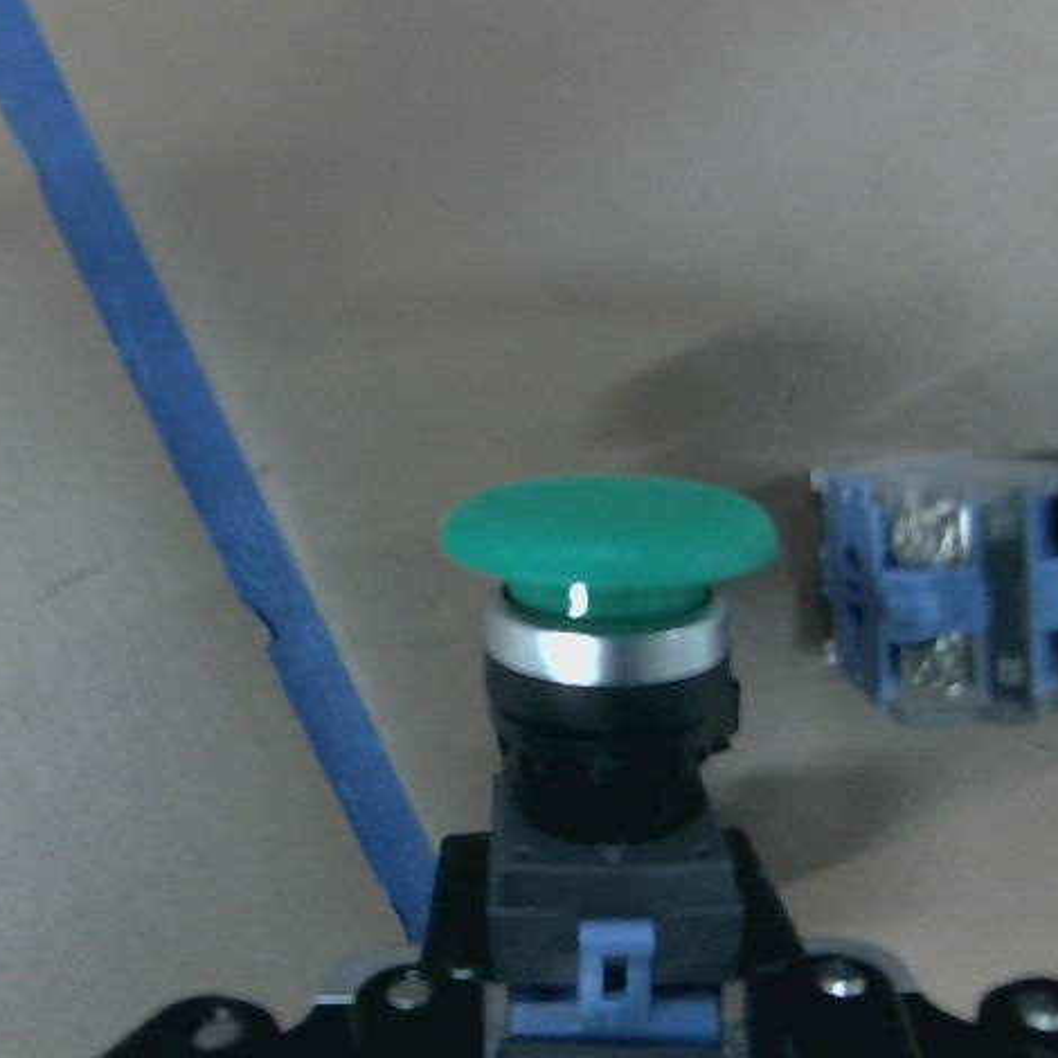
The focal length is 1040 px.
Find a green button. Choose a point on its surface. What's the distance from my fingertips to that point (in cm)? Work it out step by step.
Where the fingertips would meet: at (591, 896), depth ≈ 16.0 cm
Green button: at (586, 550), depth ≈ 11.8 cm
Forward = object depth - fingertip depth = 11.8 - 16.0 = -4.2 cm
Right of the fingertips ≈ -0.4 cm
Down from the fingertips ≈ -5.4 cm
Distance = √(forward² + right² + down²) = √((-4.2)² + (-0.4)² + (-5.4)²) = 6.9 cm
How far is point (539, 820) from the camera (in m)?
0.128
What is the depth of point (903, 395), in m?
0.156
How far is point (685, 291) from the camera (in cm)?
15.3
